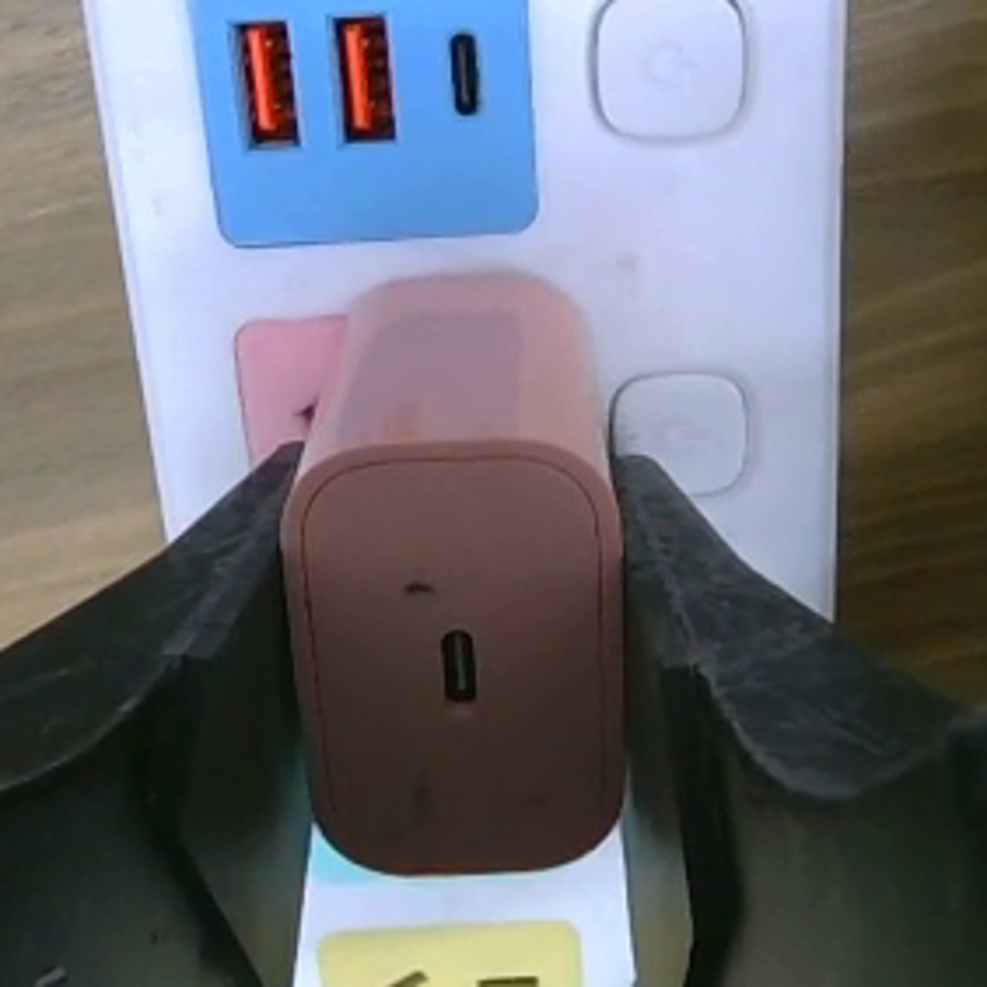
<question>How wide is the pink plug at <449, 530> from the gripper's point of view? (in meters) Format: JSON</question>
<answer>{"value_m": 0.027}</answer>
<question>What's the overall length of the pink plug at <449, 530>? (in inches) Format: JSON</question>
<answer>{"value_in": 2.3}</answer>
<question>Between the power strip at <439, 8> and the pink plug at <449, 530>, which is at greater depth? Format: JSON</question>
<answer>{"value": "power strip"}</answer>
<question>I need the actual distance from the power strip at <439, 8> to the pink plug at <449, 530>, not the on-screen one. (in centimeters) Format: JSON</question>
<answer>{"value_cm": 5.7}</answer>
